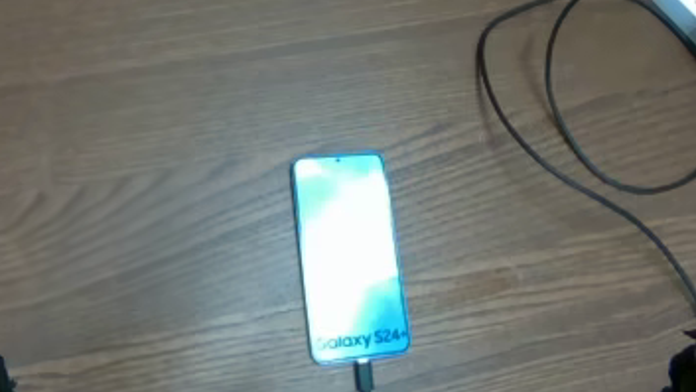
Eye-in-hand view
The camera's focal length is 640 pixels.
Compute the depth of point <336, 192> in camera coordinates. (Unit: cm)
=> Somewhere near 50.8 cm.
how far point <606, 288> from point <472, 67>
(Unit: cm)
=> Just about 21.9 cm.
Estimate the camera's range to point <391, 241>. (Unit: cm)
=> I'd estimate 50.8 cm.
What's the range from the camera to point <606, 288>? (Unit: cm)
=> I'd estimate 54.3 cm.
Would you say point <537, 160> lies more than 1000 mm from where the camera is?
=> Nope.
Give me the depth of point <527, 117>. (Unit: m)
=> Around 0.568 m.
